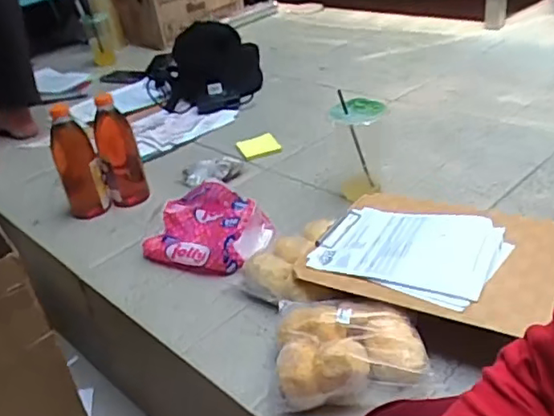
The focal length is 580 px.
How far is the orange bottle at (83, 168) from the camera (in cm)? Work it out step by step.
Edges: (56, 103), (94, 217)
Real size ≈ 20.3 cm
Size in pixels = √((94 − 56)² + (217 − 103)²) = 120 px
Distance = focal length × real size ÷ size in pixels = 580 × 20.3 ÷ 120 = 98.1 cm
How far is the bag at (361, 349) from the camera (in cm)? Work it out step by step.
Edges: (277, 356), (428, 356)
Real size ≈ 16.7 cm
Size in pixels = 428 − 277 = 151 px
Distance = focal length × real size ÷ size in pixels = 580 × 16.7 ÷ 151 = 64.1 cm
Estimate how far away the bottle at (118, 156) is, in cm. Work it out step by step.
Edges: (100, 93), (134, 205)
Real size ≈ 20.5 cm
Size in pixels = √((134 − 100)² + (205 − 93)²) = 117 px
Distance = focal length × real size ÷ size in pixels = 580 × 20.5 ÷ 117 = 101.6 cm
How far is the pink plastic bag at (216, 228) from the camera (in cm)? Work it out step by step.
Edges: (146, 238), (271, 238)
Real size ≈ 19.0 cm
Size in pixels = 271 − 146 = 125 px
Distance = focal length × real size ÷ size in pixels = 580 × 19.0 ÷ 125 = 88.2 cm
